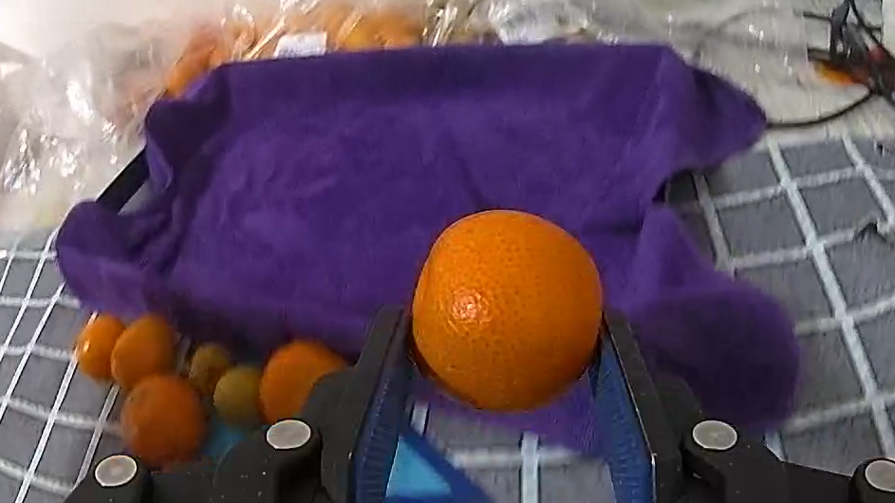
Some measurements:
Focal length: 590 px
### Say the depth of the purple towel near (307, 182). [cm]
32.9 cm.

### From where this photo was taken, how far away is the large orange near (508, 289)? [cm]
10.4 cm.

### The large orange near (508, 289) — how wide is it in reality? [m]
0.036 m.

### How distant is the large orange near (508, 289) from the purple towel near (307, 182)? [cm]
25.4 cm.

